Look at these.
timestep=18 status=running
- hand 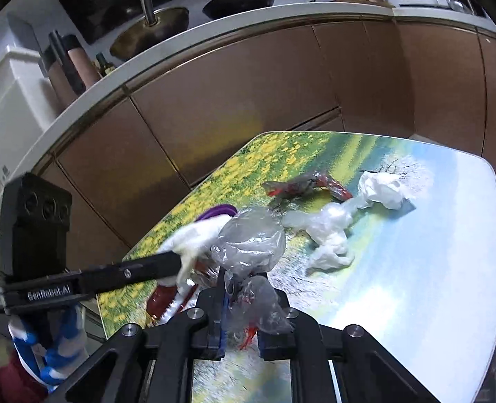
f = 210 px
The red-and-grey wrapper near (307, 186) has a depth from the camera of 11.7 inches.
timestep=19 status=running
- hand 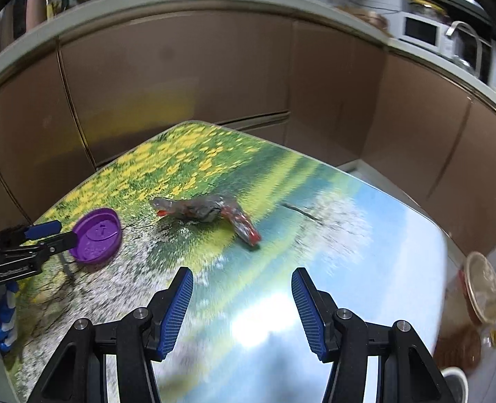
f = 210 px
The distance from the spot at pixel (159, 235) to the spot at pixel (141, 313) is 7.1 inches.
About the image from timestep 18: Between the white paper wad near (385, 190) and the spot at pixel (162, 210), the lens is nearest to the white paper wad near (385, 190).
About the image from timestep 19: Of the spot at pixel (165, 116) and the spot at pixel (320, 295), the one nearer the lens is the spot at pixel (320, 295).
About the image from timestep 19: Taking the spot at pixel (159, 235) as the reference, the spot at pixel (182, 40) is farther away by 4.3 inches.
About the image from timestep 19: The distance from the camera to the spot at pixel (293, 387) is 4.8 inches.
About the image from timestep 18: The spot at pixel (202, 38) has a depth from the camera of 15.9 inches.
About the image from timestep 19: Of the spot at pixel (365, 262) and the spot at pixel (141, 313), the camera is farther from the spot at pixel (365, 262).
